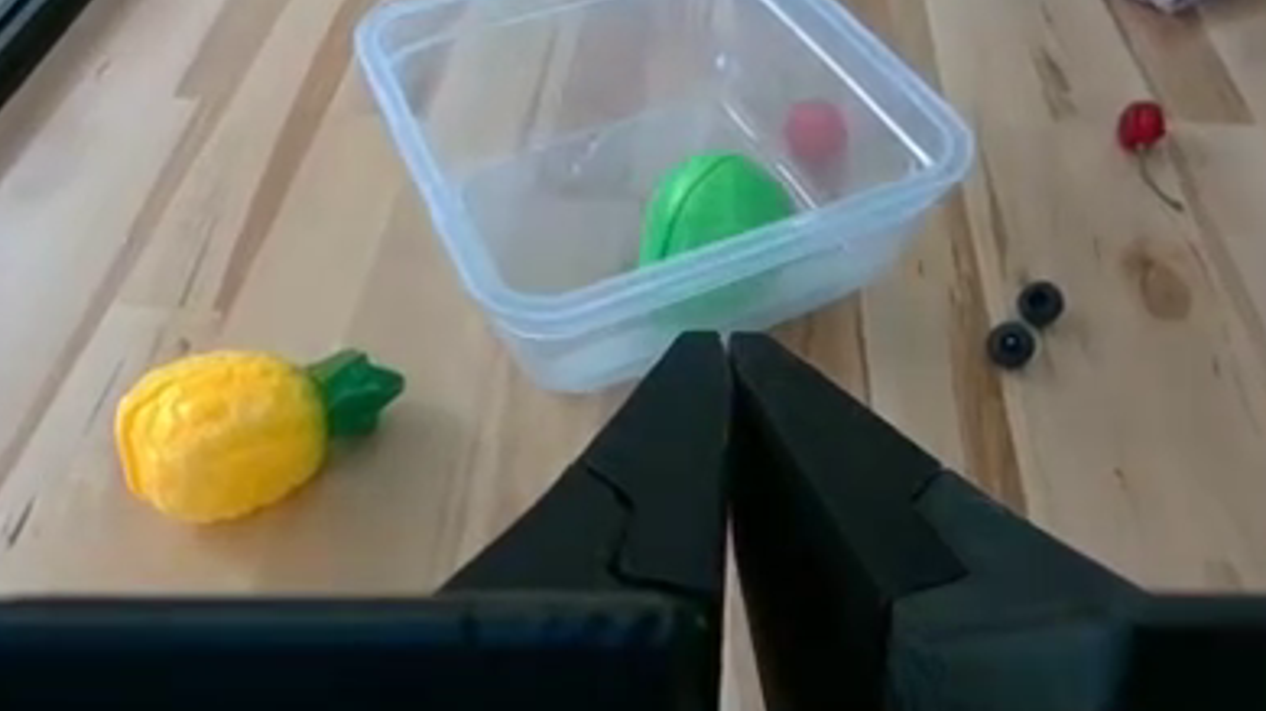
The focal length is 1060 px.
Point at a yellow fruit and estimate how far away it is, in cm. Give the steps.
Position in the image: (232, 417)
Opposite edges: (258, 355), (258, 508)
Size in pixels = 508 - 355 = 153 px
Actual size ≈ 4.3 cm
Distance = focal length * actual size / size in pixels = 1060 * 4.3 / 153 = 29.8 cm
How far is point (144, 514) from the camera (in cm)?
31.0
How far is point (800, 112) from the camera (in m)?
0.415
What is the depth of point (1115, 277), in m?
0.381
